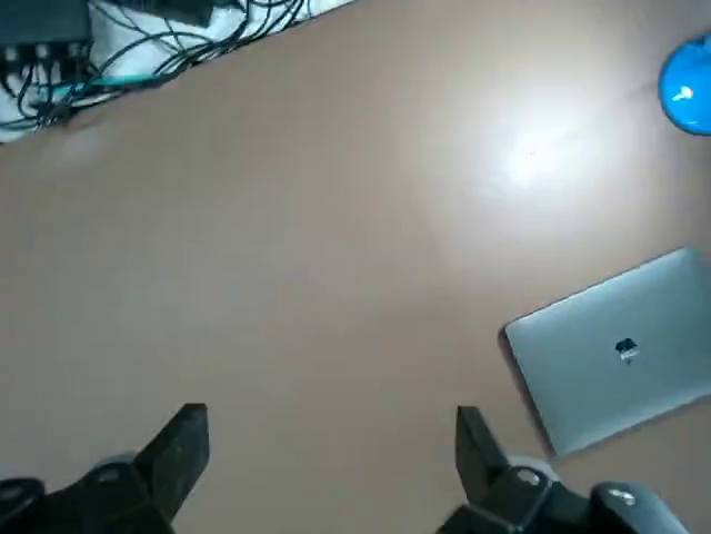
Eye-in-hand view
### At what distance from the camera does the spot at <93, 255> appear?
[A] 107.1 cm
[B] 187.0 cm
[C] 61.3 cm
[C]

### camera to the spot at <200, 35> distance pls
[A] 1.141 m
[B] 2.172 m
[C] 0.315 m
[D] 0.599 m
[D]

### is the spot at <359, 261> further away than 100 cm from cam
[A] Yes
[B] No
[B]

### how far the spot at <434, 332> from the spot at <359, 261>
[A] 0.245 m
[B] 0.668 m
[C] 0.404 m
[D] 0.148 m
[D]

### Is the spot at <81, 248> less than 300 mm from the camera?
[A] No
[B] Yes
[A]

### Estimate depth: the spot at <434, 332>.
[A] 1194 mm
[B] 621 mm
[B]

